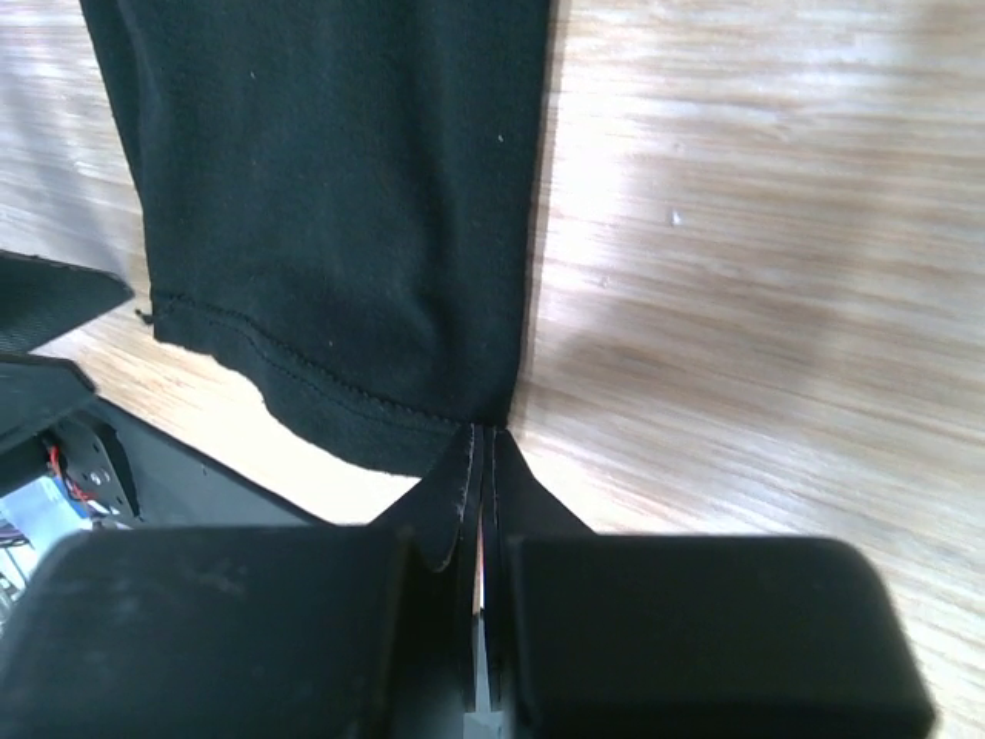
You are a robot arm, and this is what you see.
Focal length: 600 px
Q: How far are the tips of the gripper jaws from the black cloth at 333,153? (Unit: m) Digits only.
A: 0.078
